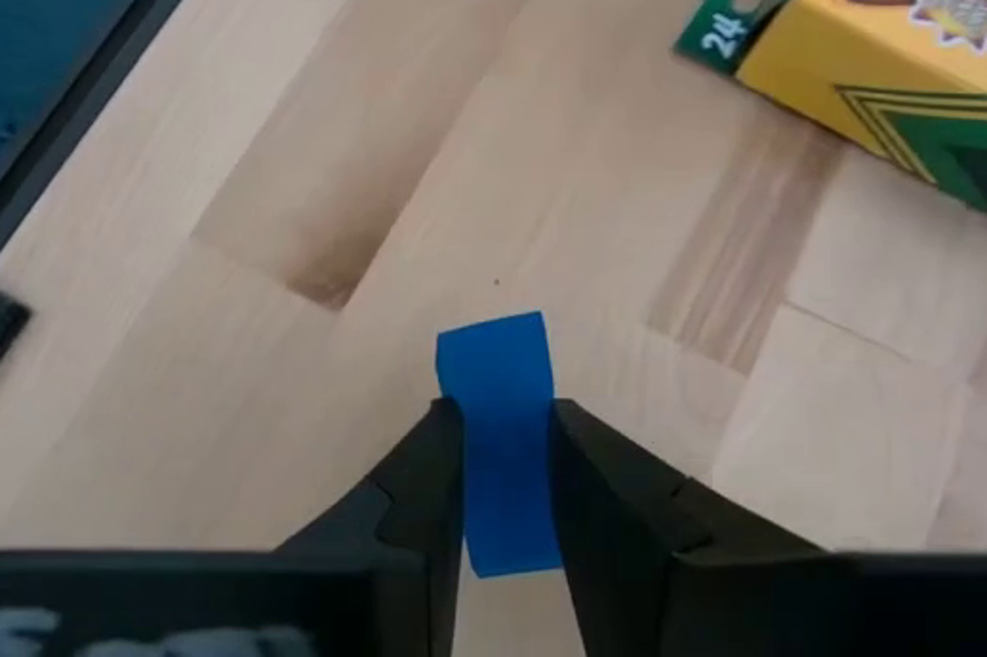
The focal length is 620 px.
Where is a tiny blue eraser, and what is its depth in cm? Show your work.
Location: (496, 368)
Edge pixels: (487, 322), (525, 572)
Size in pixels = √((525 - 487)² + (572 - 322)²) = 253 px
Physical size ≈ 4.5 cm
Distance from the camera = focal length · physical size / size in pixels = 620 · 4.5 / 253 = 11.0 cm
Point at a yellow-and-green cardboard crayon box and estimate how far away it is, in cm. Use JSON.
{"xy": [902, 54], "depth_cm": 13.1}
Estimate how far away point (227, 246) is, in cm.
15.9
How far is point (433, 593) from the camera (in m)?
0.063
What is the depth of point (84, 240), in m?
0.162
